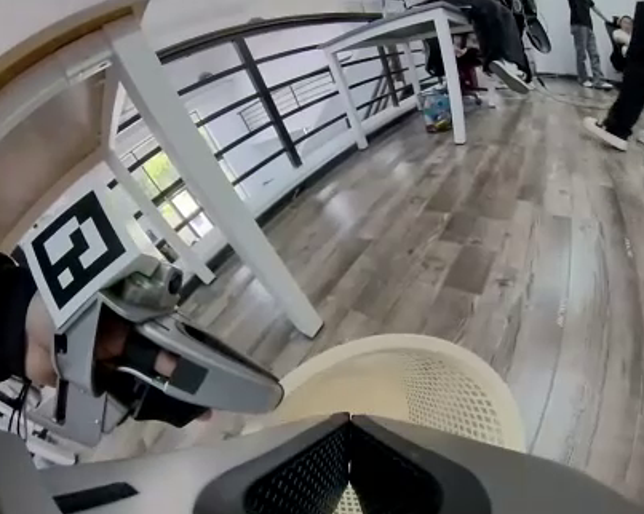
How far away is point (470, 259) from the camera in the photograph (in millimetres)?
587

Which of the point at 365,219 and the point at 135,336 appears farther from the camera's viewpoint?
the point at 365,219

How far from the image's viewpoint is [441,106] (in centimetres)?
140.9

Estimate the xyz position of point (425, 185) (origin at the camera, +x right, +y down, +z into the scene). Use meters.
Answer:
(0.438, -0.318, 0.976)

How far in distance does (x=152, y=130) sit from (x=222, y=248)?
887 millimetres

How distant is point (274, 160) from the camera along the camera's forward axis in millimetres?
1488

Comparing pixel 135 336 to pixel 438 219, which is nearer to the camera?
pixel 135 336

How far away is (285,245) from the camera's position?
1.044 metres

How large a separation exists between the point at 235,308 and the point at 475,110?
2350mm

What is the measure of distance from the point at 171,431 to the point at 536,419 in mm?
901

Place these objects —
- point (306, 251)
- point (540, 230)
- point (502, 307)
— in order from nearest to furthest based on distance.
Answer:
point (502, 307) < point (540, 230) < point (306, 251)

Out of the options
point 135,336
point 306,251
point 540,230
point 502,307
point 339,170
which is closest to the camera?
point 135,336

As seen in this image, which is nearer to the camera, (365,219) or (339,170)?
(365,219)

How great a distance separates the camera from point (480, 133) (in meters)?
1.268

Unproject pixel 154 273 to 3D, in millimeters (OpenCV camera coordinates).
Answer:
(-112, 8, 146)

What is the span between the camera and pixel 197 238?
1293 mm

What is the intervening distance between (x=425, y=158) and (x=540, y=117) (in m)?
1.126

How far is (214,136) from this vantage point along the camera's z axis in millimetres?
1236

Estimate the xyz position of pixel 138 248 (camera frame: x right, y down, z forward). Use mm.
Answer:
(-99, -8, 116)

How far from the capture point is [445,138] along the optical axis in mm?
1370

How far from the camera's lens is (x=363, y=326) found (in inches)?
22.49

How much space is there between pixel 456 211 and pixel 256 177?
3.815ft

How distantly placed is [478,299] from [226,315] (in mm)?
818
